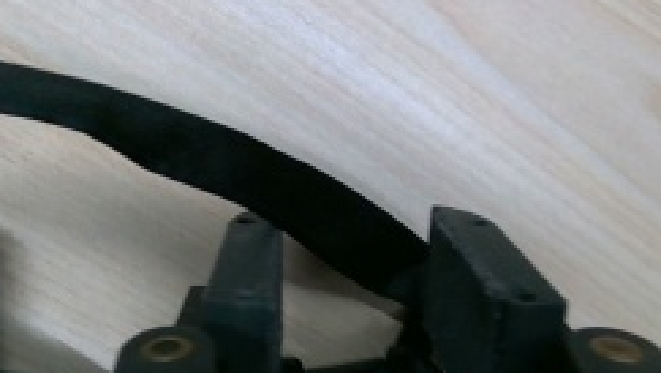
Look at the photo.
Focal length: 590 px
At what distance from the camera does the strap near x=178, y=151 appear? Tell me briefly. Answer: The strap near x=178, y=151 sits 118 mm from the camera.
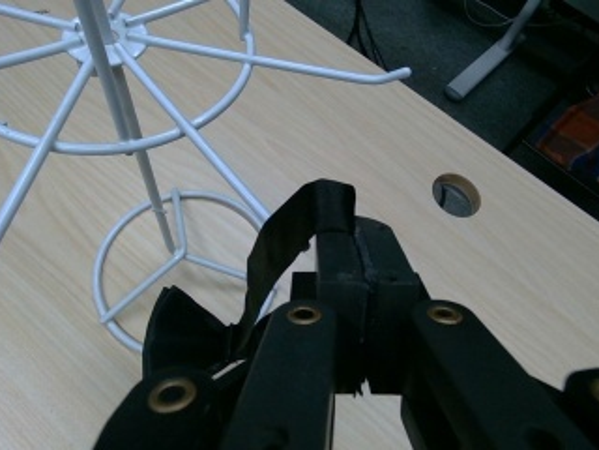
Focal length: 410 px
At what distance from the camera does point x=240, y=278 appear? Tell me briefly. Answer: Point x=240, y=278 sits 309 mm from the camera.
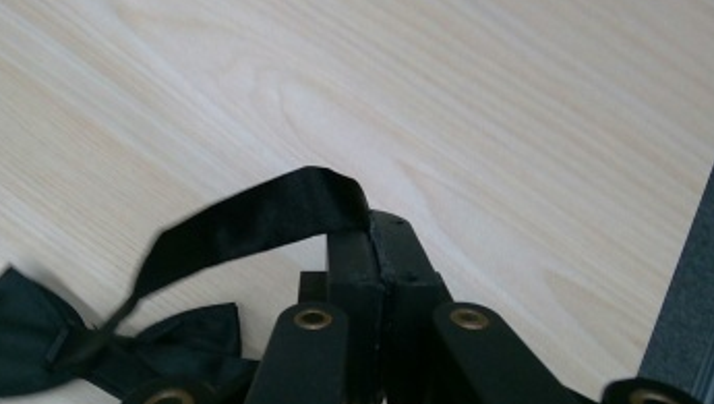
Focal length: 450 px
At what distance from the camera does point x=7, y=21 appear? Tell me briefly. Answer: Point x=7, y=21 sits 200 mm from the camera.
